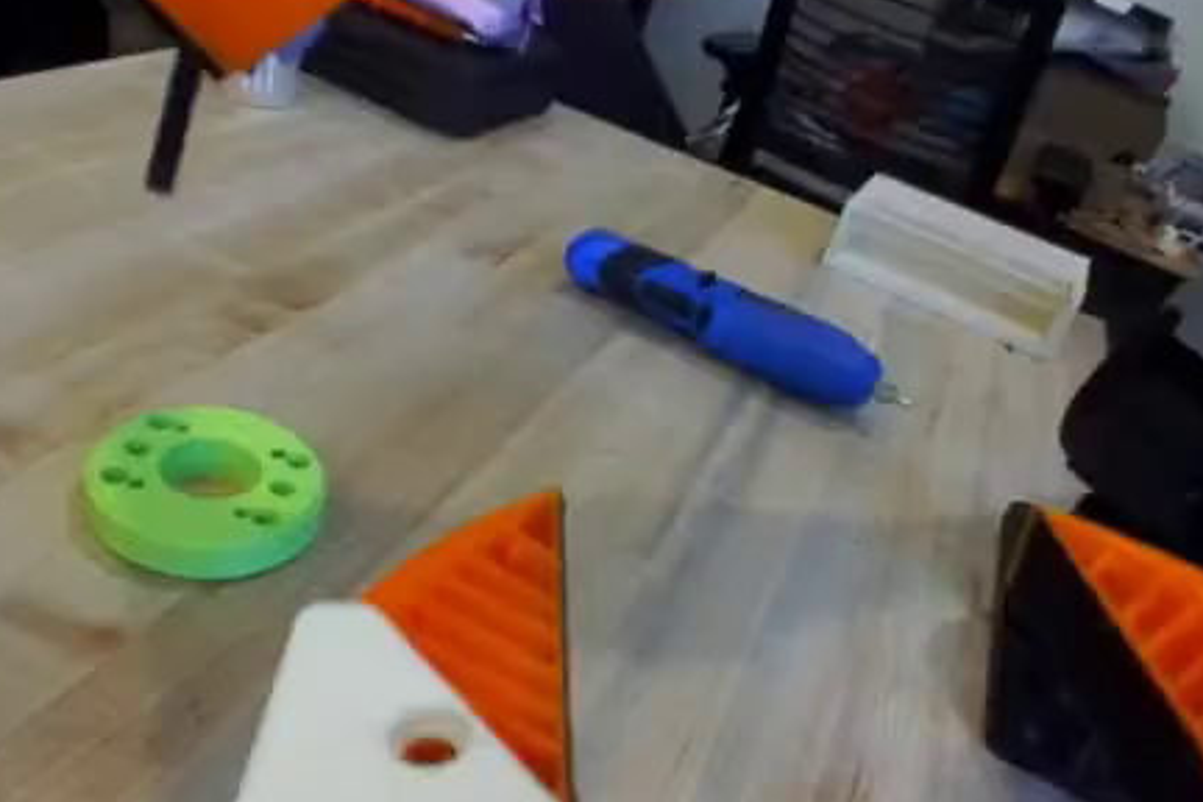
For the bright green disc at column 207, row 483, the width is 9 centimeters.
